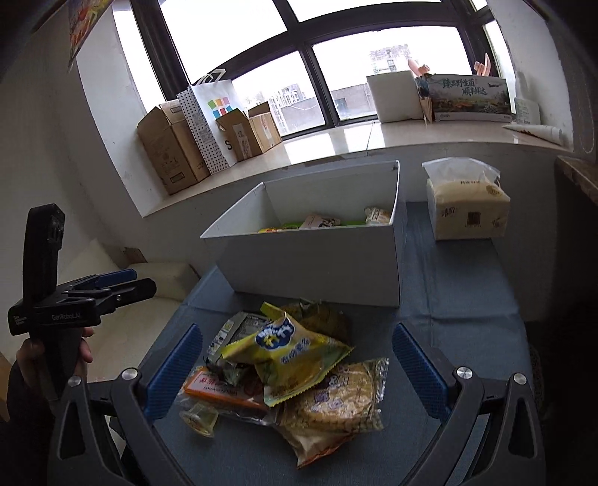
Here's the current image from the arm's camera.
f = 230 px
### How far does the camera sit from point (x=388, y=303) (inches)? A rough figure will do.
around 10 in

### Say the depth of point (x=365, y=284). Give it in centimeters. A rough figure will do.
around 26 cm

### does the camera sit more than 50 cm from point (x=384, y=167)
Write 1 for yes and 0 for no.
0

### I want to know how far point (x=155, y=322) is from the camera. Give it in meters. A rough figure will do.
around 0.87 m

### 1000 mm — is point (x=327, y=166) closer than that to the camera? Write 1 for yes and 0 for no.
1

